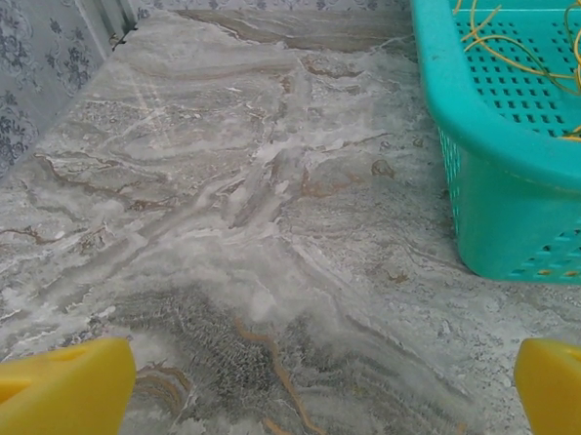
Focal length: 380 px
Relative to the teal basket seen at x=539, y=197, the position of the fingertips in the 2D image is lower.
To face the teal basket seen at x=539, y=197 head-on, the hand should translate 6.2 centimeters to the right and 3.0 centimeters up.
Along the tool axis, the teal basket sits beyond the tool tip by 3.3 centimeters.
